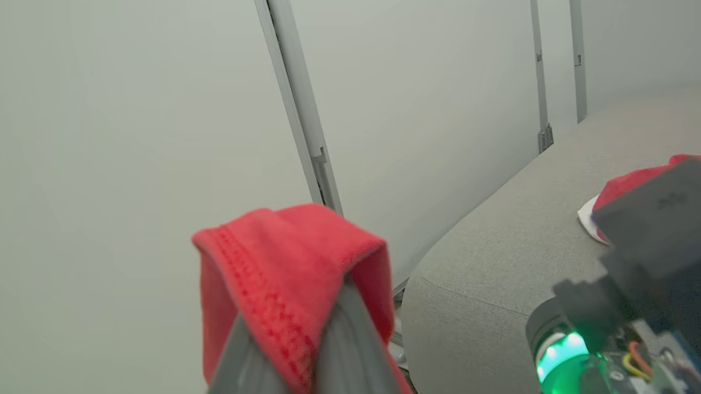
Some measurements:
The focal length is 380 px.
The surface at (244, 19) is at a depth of 25.1 inches.
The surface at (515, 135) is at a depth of 56.3 inches.
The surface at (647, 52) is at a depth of 50.1 inches.
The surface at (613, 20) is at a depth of 51.6 inches.
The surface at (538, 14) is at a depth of 57.1 inches.
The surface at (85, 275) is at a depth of 19.4 inches.
